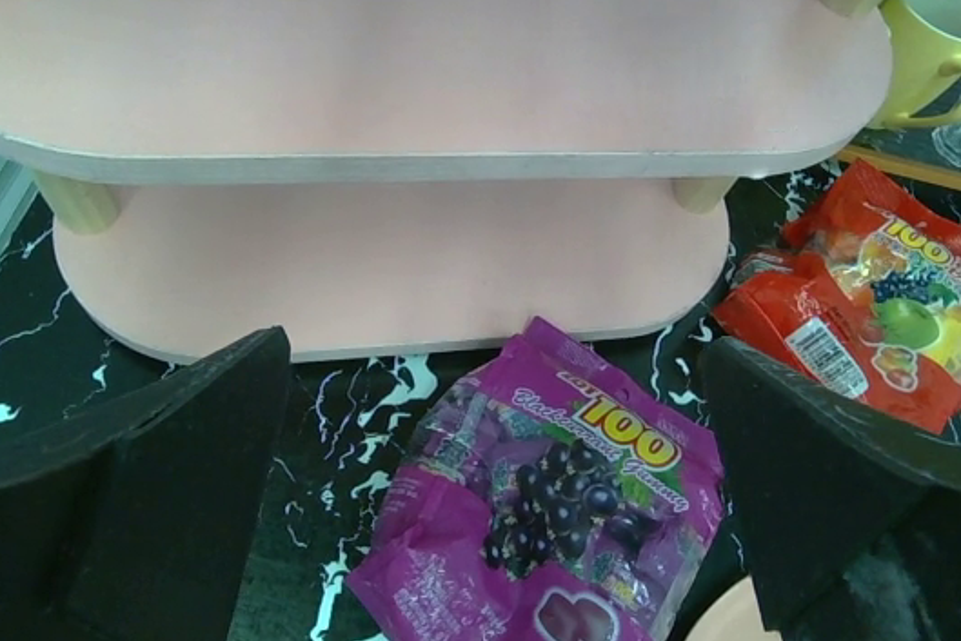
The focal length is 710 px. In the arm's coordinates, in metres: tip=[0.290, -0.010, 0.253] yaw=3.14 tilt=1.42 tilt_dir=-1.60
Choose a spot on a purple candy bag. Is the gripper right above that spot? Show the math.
Purple candy bag: pixel (549, 520)
Going straight down, the gripper lands at: (422, 522)
Offset right in the image ~ 0.055 m
Offset up in the image ~ 0.003 m
Image right, in the arm's axes = (cos(yaw), sin(yaw)) = (cos(3.14), sin(3.14)) = (-1.000, 0.002)
Image up, in the arm's axes = (-sin(yaw), cos(yaw)) = (-0.002, -1.000)
Move = offset right * image right + offset up * image up = 0.055 * (-1.000, 0.002) + 0.003 * (-0.002, -1.000) = (-0.055, -0.003) m
Goal = tip + move = (0.290, -0.010) + (-0.055, -0.003) = (0.235, -0.013) m
Length of the move = sqrt((-0.055)**2 + (-0.003)**2) = 0.055 m
Lined up (within 0.02 m)? 0.055 >= 0.02, so no
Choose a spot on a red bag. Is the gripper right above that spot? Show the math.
Red bag: pixel (896, 307)
Going straight down, the gripper lands at: (422, 522)
Offset right in the image ~ 0.277 m
Offset up in the image ~ 0.138 m
Image right, in the arm's axes = (cos(yaw), sin(yaw)) = (cos(3.14), sin(3.14)) = (-1.000, 0.002)
Image up, in the arm's axes = (-sin(yaw), cos(yaw)) = (-0.002, -1.000)
Move = offset right * image right + offset up * image up = 0.277 * (-1.000, 0.002) + 0.138 * (-0.002, -1.000) = (-0.277, -0.137) m
Goal = tip + move = (0.290, -0.010) + (-0.277, -0.137) = (0.013, -0.147) m
Length of the move = sqrt((-0.277)**2 + (-0.137)**2) = 0.309 m
Lined up (within 0.02 m)? 0.309 >= 0.02, so no
